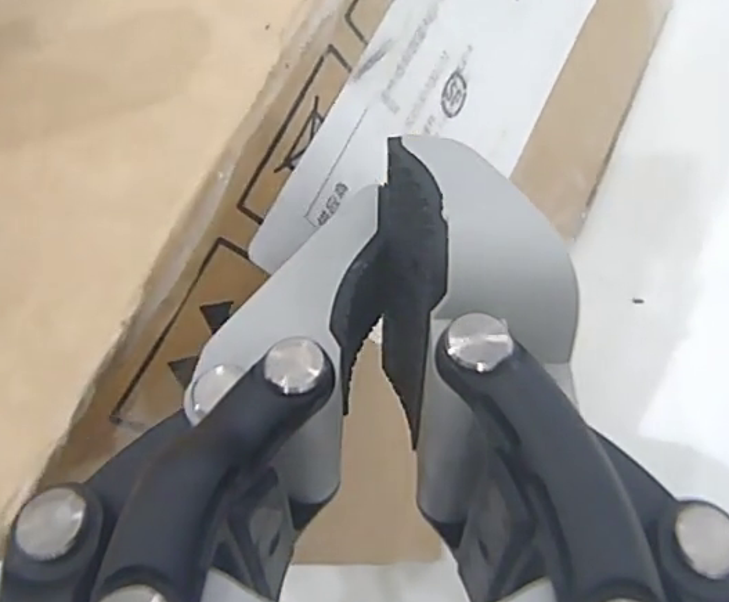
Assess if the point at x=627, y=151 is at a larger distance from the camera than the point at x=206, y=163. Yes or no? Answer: Yes
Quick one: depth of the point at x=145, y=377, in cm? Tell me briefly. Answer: 11.9 cm.
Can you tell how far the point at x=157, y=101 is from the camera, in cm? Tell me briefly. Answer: Maybe 12.1 cm.
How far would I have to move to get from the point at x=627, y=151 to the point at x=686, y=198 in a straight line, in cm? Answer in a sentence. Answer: It comes to 2.8 cm.
